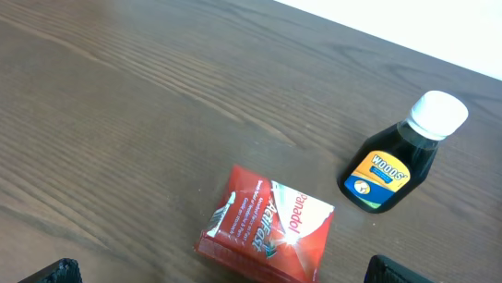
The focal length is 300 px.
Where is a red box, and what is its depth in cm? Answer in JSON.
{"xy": [264, 236], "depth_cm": 20.3}
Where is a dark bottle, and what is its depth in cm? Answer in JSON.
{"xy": [387, 169], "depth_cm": 23.4}
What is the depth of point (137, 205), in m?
0.240
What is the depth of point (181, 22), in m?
0.439
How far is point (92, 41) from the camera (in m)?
0.375
